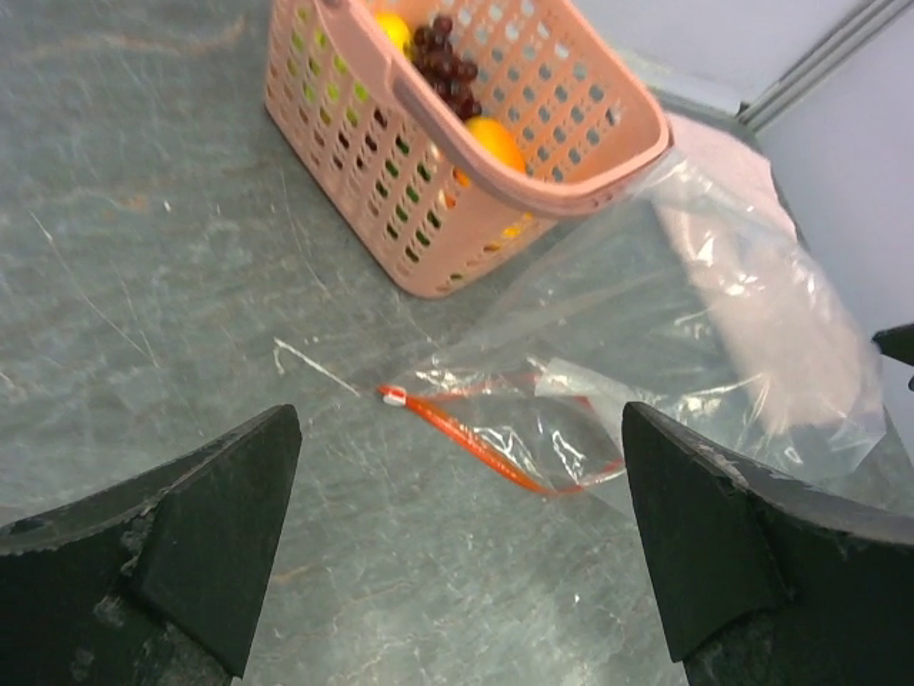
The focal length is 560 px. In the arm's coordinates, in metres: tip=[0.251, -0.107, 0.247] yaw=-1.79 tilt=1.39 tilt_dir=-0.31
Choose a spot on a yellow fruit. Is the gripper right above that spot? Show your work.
Yellow fruit: pixel (493, 136)
Going straight down, the gripper lands at: (288, 539)
Error right in the image ~ 0.109 m
Error up in the image ~ 0.315 m
Image right, in the arm's axes = (cos(yaw), sin(yaw)) = (cos(-1.79), sin(-1.79)) = (-0.217, -0.976)
Image up, in the arm's axes = (-sin(yaw), cos(yaw)) = (0.976, -0.217)
Move = error right * image right + error up * image up = 0.109 * (-0.217, -0.976) + 0.315 * (0.976, -0.217) = (0.284, -0.175) m
New position = tip + move = (0.251, -0.107) + (0.284, -0.175) = (0.535, -0.282) m
Distance to move = sqrt(0.284**2 + (-0.175)**2) = 0.334 m
Lined up (within 0.02 m)? 0.334 >= 0.02, so no
